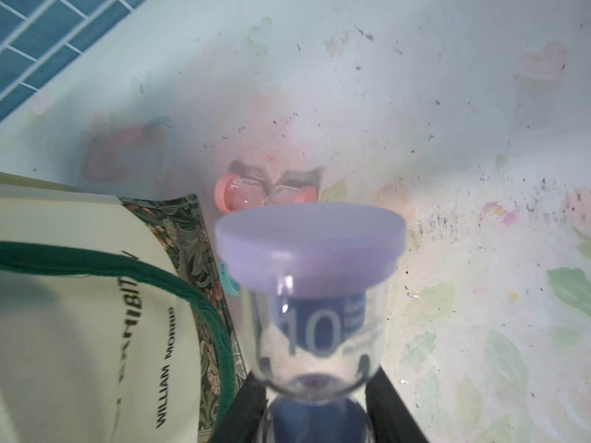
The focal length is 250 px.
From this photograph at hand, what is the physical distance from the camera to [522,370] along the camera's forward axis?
203 mm

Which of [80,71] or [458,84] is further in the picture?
[80,71]

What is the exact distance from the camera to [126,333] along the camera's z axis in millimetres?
158

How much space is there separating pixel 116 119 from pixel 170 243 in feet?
0.800

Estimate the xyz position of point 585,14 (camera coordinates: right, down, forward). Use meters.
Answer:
(0.251, -0.168, 0.205)

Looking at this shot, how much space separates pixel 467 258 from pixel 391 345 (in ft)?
0.351

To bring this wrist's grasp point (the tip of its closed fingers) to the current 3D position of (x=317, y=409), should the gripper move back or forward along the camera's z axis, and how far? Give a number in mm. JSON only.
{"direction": "back", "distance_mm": 29}

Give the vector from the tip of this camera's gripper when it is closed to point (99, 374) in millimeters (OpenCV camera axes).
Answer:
(-109, 23, 41)

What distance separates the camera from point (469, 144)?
229 mm

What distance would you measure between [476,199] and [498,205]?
0.060ft

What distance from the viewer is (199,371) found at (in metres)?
0.210

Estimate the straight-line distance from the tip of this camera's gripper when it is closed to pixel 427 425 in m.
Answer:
0.218

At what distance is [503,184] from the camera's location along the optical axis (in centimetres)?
21.7

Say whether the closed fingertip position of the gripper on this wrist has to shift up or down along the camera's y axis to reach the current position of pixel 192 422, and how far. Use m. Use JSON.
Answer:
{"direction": "down", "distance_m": 0.096}

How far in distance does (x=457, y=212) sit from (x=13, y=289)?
0.998 ft

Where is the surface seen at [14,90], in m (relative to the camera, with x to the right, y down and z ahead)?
(-0.501, -0.218, 0.477)

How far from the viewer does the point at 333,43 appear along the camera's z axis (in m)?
0.282

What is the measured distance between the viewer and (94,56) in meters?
0.423

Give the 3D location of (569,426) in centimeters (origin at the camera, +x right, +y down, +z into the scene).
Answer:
(22.7, 15.9, 18.9)

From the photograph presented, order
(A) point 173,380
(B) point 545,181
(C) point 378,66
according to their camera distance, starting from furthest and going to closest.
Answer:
(C) point 378,66
(B) point 545,181
(A) point 173,380

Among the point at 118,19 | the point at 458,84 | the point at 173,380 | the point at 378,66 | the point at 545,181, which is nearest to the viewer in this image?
the point at 173,380

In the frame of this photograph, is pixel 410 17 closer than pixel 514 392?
No

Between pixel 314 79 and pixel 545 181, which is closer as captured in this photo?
pixel 545 181

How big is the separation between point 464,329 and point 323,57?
0.991ft

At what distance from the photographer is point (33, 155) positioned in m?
0.458

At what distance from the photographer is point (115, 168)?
38.6 centimetres

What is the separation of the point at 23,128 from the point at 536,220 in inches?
30.14
